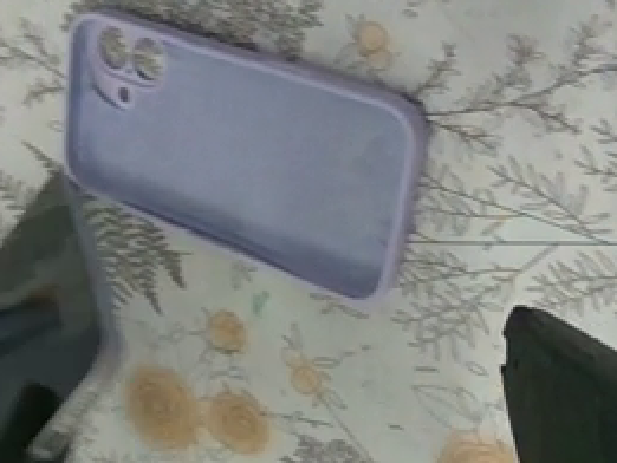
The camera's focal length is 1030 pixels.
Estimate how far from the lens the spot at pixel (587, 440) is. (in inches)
4.6in
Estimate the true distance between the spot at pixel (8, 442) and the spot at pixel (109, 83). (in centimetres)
15.4cm
